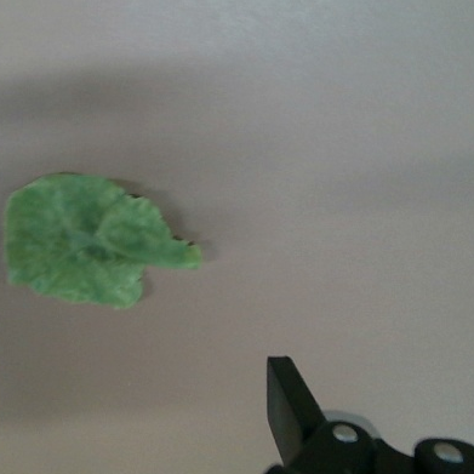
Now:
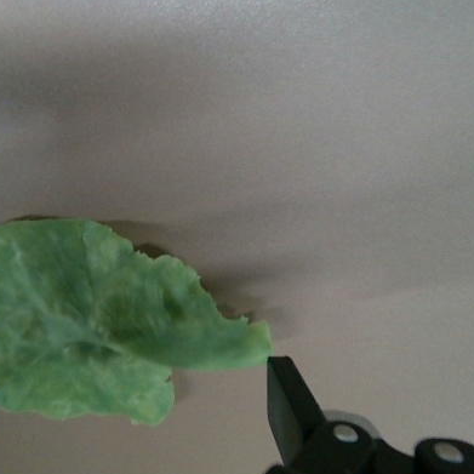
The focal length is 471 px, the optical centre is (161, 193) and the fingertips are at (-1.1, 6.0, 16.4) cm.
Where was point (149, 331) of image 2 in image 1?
[128, 241]
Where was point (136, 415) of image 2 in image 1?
[117, 302]
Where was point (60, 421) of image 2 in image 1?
[70, 305]
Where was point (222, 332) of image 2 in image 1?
[170, 247]
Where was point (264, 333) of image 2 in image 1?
[196, 252]
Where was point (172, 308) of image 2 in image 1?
[143, 229]
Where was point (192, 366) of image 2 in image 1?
[150, 264]
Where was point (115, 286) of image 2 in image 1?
[111, 214]
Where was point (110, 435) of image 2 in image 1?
[100, 318]
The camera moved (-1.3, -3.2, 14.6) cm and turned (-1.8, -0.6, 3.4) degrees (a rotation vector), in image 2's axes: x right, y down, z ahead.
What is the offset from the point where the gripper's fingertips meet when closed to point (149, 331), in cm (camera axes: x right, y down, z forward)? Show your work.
In image 1: (128, 241)
Lens distortion: small
Without the rotation = (128, 241) rotated by (1.8, 0.6, -3.4) degrees = (135, 228)
Disparity in y = 228 - 331 = -103 px
Pixels from centre = 228 - 193 = 35 px
Depth = (focal length · move down - pixels from centre · move ahead) / disparity = (471 · (-3.2) - 35 · 14.6) / (-103) = (-1507.2 - 511) / (-103) = -2018.2 / (-103) = 19.6 cm
Right of the camera = (x - centre x) · depth / focal length = (149 - 161) · 19.6 / 471 = -0.5 cm
Down from the camera = (y - centre y) · depth / focal length = (331 - 193) · 19.6 / 471 = 5.7 cm
Offset = (right, down, depth) - fingertips = (-0.5, 5.7, 19.6) - (-1.1, 6.0, 16.4) = (0.6, -0.3, 3.2) cm
Would the fingertips close on that exact spot? no
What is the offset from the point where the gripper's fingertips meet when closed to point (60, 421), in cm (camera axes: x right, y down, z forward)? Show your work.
In image 1: (70, 305)
Lens distortion: small
Without the rotation = (70, 305) rotated by (1.8, 0.6, -3.4) degrees = (82, 294)
Disparity in y = 294 - 421 = -127 px
Pixels from centre = 294 - 193 = 101 px
Depth = (focal length · move down - pixels from centre · move ahead) / disparity = (471 · (-3.2) - 101 · 14.6) / (-127) = (-1507.2 - 1474.6) / (-127) = -2981.8 / (-127) = 23.5 cm
Right of the camera = (x - centre x) · depth / focal length = (60 - 161) · 23.5 / 471 = -5.0 cm
Down from the camera = (y - centre y) · depth / focal length = (421 - 193) · 23.5 / 471 = 11.4 cm
Offset = (right, down, depth) - fingertips = (-5.0, 11.4, 23.5) - (-1.1, 6.0, 16.4) = (-3.9, 5.4, 7.1) cm
Would the fingertips close on that exact spot? no
